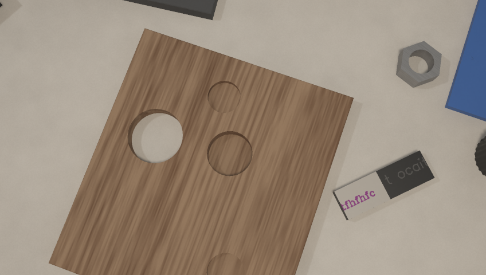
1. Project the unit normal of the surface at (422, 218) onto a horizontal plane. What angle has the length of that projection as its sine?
About 0°
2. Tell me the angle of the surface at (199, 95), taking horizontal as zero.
About 0°
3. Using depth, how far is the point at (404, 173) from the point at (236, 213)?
About 11.3 centimetres
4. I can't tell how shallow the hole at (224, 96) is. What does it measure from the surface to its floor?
About 0.5 centimetres
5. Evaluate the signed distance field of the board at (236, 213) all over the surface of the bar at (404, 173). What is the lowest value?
About 0.7 centimetres
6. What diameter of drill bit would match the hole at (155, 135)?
About 3.7 centimetres
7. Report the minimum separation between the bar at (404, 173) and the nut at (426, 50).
About 4.5 centimetres
